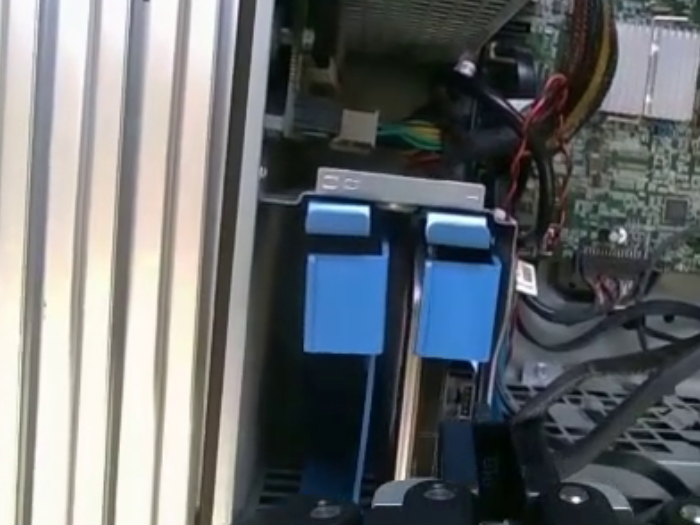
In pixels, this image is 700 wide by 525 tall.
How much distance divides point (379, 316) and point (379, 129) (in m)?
0.082

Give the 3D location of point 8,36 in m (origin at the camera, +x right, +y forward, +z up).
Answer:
(-0.150, 0.324, 0.100)

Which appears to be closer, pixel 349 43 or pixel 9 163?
pixel 349 43

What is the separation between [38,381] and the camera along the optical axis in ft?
1.117

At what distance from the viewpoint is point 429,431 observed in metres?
0.197

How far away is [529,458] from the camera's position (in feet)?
0.427

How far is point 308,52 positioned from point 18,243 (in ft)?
0.646

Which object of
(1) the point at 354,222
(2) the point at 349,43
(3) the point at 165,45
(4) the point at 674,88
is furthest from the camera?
(3) the point at 165,45

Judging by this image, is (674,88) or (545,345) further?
(545,345)

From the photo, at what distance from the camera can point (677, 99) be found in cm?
30.6

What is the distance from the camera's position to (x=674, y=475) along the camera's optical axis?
23.5 centimetres

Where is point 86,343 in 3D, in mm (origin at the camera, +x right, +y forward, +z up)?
(-119, 340, -37)

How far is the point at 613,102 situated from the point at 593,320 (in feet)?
0.343

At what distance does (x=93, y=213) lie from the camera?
334mm

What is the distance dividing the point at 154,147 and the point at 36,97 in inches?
2.15

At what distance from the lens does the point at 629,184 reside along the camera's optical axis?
319 millimetres

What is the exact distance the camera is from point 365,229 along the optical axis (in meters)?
0.182

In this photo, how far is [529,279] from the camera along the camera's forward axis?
0.277m

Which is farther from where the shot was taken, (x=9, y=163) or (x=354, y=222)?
(x=9, y=163)

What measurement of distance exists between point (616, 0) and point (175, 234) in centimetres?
23.0

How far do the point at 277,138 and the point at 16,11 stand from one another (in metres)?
0.195

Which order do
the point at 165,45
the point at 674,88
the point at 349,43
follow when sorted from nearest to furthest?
the point at 349,43
the point at 674,88
the point at 165,45

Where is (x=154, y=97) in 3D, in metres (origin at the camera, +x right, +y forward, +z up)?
(-0.088, 0.330, 0.075)
